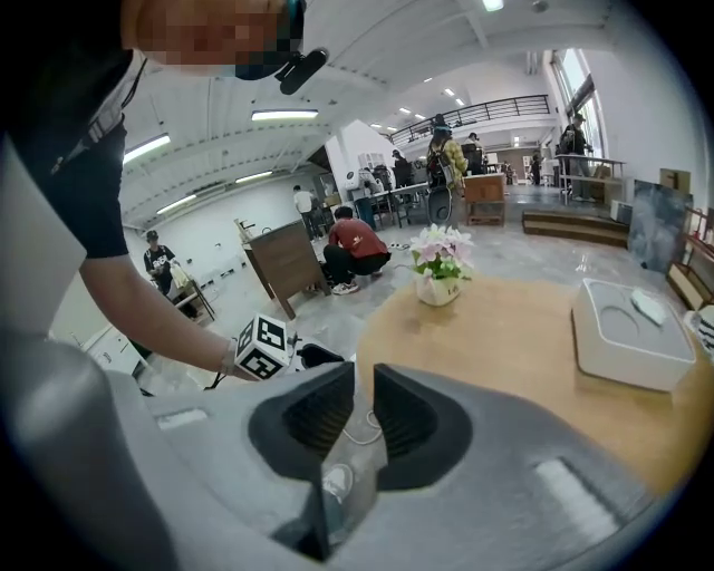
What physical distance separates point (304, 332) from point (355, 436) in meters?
0.87

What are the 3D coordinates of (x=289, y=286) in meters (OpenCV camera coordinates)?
(-0.614, 0.049, 1.391)

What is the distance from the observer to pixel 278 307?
1818 millimetres

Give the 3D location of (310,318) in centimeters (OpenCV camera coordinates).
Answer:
(-43.7, 33.5, 142.7)

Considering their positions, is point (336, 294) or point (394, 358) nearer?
point (394, 358)

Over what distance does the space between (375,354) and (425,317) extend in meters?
0.16

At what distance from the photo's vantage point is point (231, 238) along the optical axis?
15.670 feet

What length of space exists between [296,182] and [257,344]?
6839mm

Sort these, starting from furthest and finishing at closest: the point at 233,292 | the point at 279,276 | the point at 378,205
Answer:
the point at 378,205, the point at 233,292, the point at 279,276

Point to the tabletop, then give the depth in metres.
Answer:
(502, 336), 0.283 metres

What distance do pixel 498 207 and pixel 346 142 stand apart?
3.73 m

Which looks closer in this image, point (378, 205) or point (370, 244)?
point (370, 244)

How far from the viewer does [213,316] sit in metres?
2.15

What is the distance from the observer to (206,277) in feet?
14.59

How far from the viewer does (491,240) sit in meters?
1.78

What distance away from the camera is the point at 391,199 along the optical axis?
11.862 ft

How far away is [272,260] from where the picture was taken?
4.133 feet

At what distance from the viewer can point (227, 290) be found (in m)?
3.26
